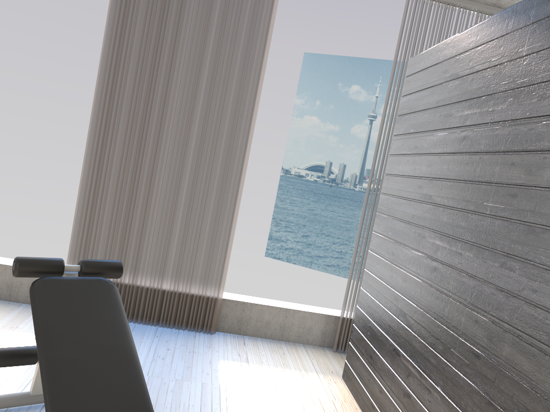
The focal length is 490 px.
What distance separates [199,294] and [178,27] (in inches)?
74.7

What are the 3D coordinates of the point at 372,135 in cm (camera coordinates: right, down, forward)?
(643, -466, 3245)

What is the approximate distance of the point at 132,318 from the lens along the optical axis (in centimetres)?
355

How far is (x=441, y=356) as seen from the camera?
2113 mm

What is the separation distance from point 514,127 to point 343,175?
31.5m

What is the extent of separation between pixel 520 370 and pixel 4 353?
203 centimetres

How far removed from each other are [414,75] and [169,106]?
1656 mm

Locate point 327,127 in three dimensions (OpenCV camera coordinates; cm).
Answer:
(359, -536, 3361)

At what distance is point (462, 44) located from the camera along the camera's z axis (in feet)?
8.01

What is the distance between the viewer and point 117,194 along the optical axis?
3.46m

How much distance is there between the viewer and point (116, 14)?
3335 mm

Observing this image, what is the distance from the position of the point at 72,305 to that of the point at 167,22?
2.23 m

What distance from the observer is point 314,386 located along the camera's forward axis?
3070 millimetres

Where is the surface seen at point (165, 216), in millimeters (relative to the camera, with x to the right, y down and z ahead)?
(-782, 73, 3497)

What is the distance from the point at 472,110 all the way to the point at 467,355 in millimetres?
1072

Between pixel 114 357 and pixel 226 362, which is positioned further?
pixel 226 362

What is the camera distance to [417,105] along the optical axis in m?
2.86

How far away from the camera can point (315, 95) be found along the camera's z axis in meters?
33.9

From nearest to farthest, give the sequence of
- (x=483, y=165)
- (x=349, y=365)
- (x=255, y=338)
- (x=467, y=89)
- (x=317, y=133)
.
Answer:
(x=483, y=165)
(x=467, y=89)
(x=349, y=365)
(x=255, y=338)
(x=317, y=133)

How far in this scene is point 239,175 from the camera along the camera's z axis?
11.7 feet

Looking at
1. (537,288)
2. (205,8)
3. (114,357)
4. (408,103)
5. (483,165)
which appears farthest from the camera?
(205,8)

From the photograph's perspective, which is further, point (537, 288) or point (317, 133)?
point (317, 133)

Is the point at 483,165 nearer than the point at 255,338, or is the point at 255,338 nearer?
the point at 483,165
